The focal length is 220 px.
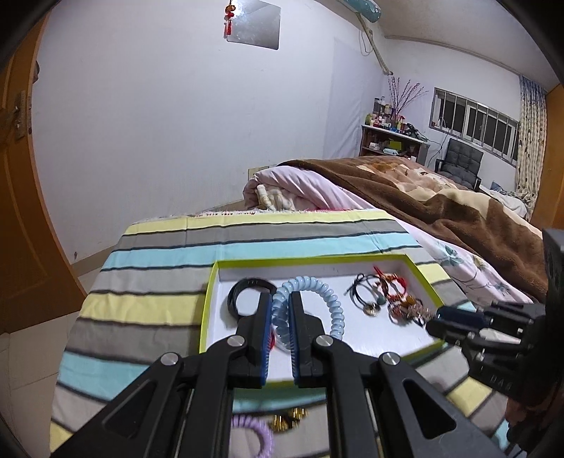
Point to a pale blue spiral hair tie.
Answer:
(330, 299)

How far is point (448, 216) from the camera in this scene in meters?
0.56

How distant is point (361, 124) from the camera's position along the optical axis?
2003 mm

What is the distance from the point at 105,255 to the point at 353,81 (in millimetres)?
2460

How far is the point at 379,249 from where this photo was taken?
1.156ft

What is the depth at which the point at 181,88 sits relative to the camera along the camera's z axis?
834mm

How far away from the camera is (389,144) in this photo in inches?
80.94

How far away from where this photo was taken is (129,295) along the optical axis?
229 millimetres

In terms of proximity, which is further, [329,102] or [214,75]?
[329,102]

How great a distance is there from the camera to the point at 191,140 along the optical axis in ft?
3.39

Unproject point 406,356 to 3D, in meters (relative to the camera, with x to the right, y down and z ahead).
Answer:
(0.124, 0.111, 0.163)

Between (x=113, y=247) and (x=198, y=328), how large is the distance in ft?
3.82

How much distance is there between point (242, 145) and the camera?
126.8 centimetres

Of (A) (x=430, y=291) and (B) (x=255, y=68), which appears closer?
(A) (x=430, y=291)

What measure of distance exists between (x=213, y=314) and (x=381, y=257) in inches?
9.25

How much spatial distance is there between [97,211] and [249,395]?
1195 millimetres

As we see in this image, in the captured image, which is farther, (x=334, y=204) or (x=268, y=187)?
(x=268, y=187)

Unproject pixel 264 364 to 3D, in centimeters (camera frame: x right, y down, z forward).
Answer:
(-0.5, 4.5, 7.1)
